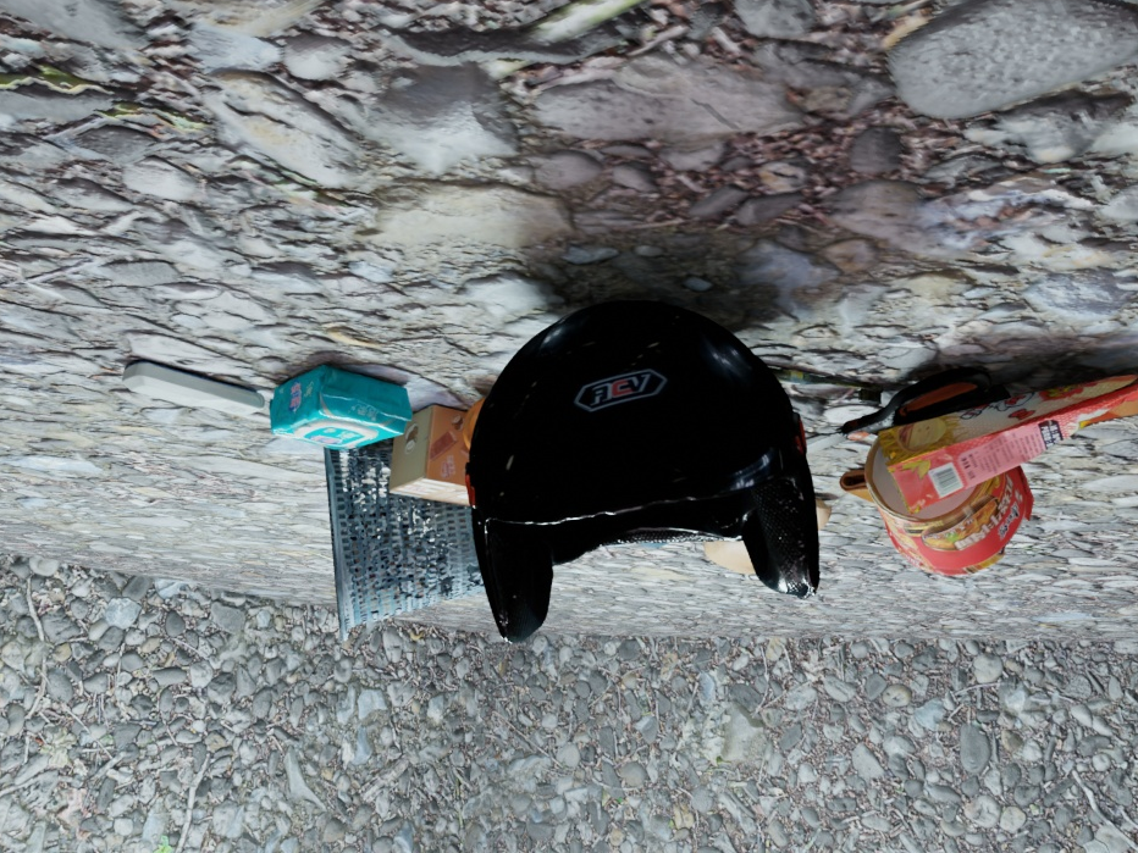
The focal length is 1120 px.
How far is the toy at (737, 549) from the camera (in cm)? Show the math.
Edges: (705, 558), (831, 509)
Physical size ≈ 17.5 cm
Apparent size = √((831 − 705)² + (558 − 509)²) = 135 px
Depth = focal length × physical size / apparent size = 1120 × 17.5 / 135 = 145.2 cm
